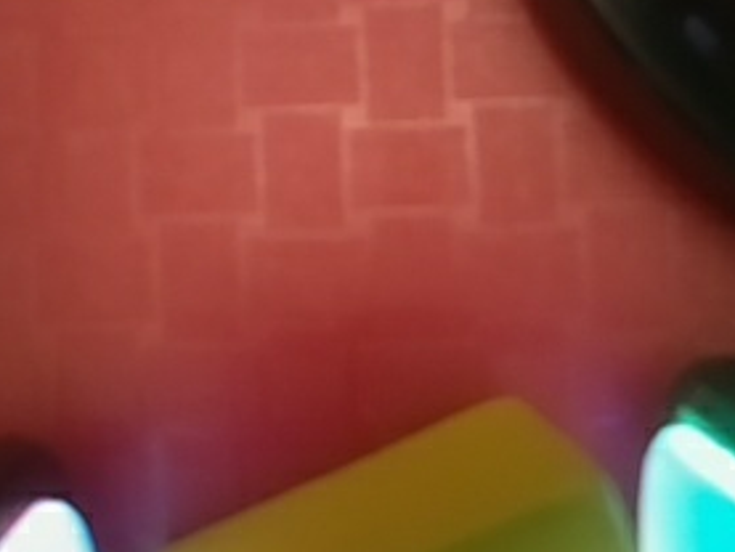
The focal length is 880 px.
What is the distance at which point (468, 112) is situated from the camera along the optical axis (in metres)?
0.067

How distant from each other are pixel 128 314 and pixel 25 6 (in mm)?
26

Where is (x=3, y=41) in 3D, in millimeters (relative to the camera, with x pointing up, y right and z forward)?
(19, -29, 68)

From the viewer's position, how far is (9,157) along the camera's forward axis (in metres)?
0.068

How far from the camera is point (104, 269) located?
0.223ft

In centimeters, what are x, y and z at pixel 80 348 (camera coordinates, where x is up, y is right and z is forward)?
(-0.6, -2.2, 6.8)

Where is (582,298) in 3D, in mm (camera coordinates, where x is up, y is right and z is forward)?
(-2, 16, 67)

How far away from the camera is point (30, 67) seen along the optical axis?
68 millimetres

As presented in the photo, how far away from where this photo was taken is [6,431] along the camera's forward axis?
6.8 centimetres

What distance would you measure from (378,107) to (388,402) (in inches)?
0.89

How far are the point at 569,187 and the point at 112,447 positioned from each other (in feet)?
0.131

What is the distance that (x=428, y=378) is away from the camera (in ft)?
0.220

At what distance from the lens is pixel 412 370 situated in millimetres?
67

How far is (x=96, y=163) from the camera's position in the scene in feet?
0.223

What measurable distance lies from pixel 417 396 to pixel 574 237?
17 millimetres

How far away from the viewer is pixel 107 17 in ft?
0.223

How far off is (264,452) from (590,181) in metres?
0.032
